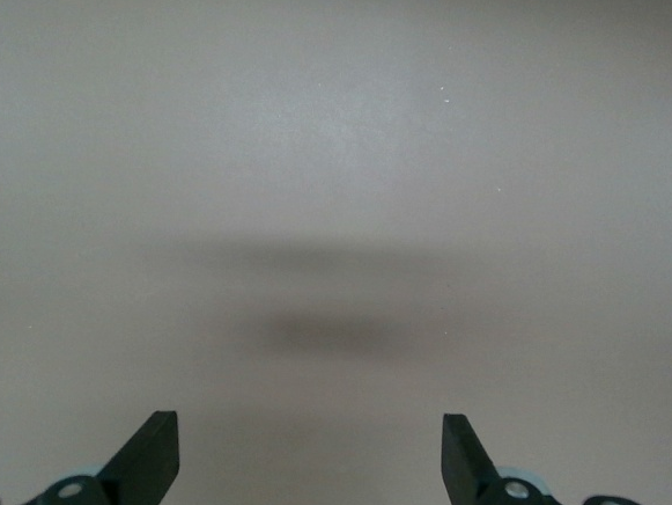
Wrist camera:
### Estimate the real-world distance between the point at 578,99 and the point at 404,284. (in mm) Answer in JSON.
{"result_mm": 248}

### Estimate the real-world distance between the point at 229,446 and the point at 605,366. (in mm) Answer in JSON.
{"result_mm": 412}

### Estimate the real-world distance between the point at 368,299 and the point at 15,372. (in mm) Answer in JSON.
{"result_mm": 381}

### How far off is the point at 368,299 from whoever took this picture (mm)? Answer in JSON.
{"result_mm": 462}

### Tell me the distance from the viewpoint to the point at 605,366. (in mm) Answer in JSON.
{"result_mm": 471}

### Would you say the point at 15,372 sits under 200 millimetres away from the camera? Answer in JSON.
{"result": false}

